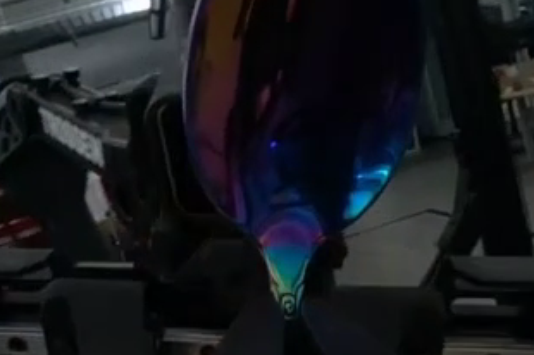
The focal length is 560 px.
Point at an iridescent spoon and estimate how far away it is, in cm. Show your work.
Pixel: (305, 62)
Endpoints: (186, 131), (410, 131)
Size in the image = 410 - 186 = 224 px
Physical size: about 4.1 cm
Depth = focal length * physical size / size in the image = 560 * 4.1 / 224 = 10.2 cm
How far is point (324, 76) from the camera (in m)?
0.100
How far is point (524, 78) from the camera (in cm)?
482.0
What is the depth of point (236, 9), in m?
0.098
